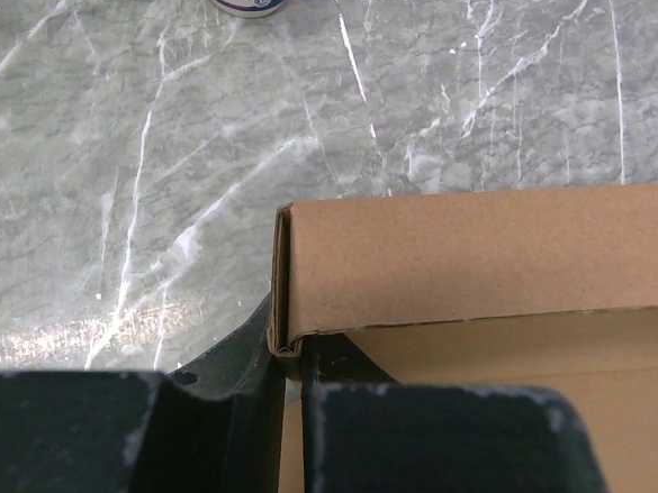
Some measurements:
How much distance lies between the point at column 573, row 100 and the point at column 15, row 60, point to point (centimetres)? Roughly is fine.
33
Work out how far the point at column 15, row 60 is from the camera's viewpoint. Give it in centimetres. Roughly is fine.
22
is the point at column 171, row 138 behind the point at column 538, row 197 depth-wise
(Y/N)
Y
